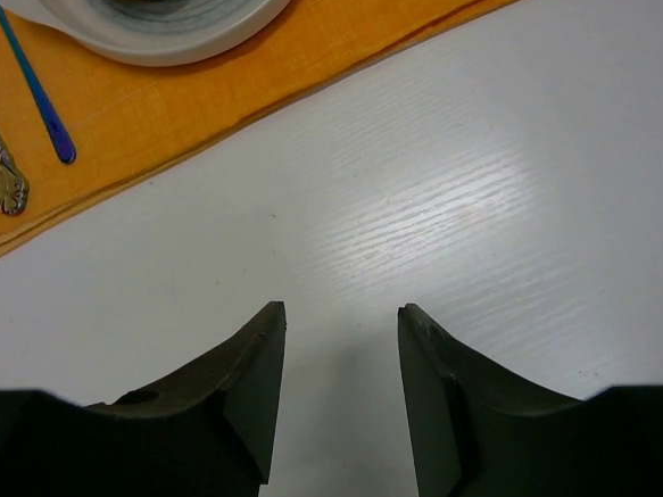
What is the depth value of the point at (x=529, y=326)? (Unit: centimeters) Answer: ~23 centimeters
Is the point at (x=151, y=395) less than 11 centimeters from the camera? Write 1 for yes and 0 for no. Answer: 1
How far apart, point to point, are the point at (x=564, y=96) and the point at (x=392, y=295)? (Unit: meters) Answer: ~0.14 meters
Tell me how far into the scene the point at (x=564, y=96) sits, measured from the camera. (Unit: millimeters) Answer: ~235 millimeters
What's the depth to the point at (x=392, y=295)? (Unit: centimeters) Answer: ~24 centimeters
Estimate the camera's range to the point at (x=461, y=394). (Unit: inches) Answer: ~3 inches
